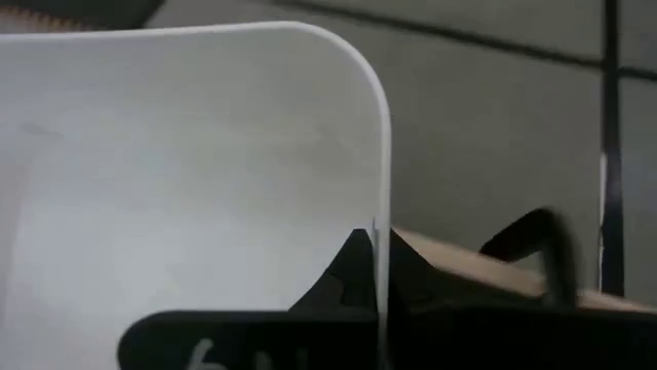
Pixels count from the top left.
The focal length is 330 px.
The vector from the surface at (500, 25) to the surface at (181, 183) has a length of 181.1 cm.
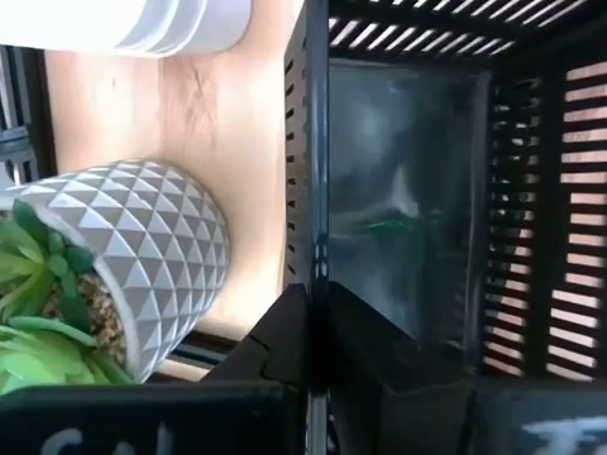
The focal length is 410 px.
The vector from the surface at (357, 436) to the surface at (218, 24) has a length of 20.7 cm.
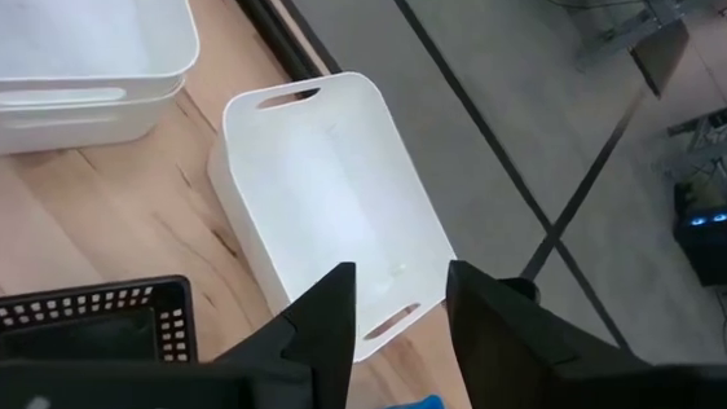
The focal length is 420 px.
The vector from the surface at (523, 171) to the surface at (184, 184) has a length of 185.0 cm.
